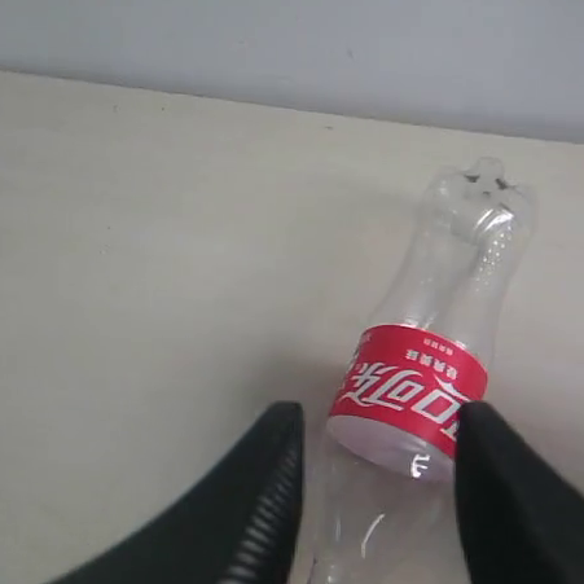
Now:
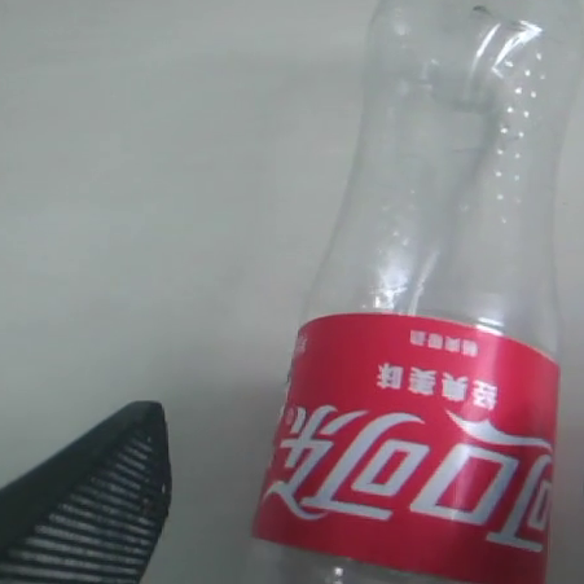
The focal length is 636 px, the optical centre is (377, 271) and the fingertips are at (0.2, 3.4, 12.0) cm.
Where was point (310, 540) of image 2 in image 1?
[364, 414]
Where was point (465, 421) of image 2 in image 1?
[441, 380]
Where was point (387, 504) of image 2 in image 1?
[402, 404]
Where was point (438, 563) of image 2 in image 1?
[419, 432]
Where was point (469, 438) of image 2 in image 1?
[441, 388]
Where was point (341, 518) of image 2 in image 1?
[380, 407]
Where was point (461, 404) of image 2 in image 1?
[440, 373]
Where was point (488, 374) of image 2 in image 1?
[455, 365]
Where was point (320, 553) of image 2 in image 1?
[369, 419]
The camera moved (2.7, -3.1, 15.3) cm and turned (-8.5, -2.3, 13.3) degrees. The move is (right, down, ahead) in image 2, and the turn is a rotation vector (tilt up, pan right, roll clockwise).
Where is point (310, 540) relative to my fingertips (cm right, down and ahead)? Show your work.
In image 1: (364, 414)
Lens distortion: small
With the camera's turn undone = (364, 414) rotated by (8.5, 2.3, -13.3) degrees = (411, 315)
Parallax in y = 315 - 540 = -225 px
Pixels from centre = 315 - 271 = 44 px
Depth = (focal length × move down - pixels from centre × move ahead) / parallax = (636 × (-3.1) - 44 × 15.3) / (-225) = (-1971.6 - 673.2) / (-225) = -2644.8 / (-225) = 11.8 cm
Right of the camera = (x - centre x) × depth / focal length = (310 - 377) × 11.8 / 636 = -1.2 cm
Down from the camera = (y - centre y) × depth / focal length = (540 - 271) × 11.8 / 636 = 5.0 cm
From the fingertips = (right, down, depth) - fingertips = (-1.2, 5.0, 11.8) - (0.2, 3.4, 12.0) = (-1.4, 1.6, -0.2) cm
Between the fingers? maybe
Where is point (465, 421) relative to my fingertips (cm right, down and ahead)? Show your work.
In image 1: (441, 380)
Lens distortion: small
With the camera's turn undone = (441, 380) rotated by (8.5, 2.3, -13.3) degrees = (478, 265)
Parallax in y = 265 - 421 = -156 px
Pixels from centre = 265 - 271 = -6 px
Depth = (focal length × move down - pixels from centre × move ahead) / parallax = (636 × (-3.1) - (-6) × 15.3) / (-156) = (-1971.6 - (-91.8)) / (-156) = -1879.8 / (-156) = 12.0 cm
Right of the camera = (x - centre x) × depth / focal length = (465 - 377) × 12.0 / 636 = 1.7 cm
Down from the camera = (y - centre y) × depth / focal length = (421 - 271) × 12.0 / 636 = 2.8 cm
From the fingertips = (right, down, depth) - fingertips = (1.7, 2.8, 12.0) - (0.2, 3.4, 12.0) = (1.5, -0.6, 0.0) cm
Between the fingers? yes
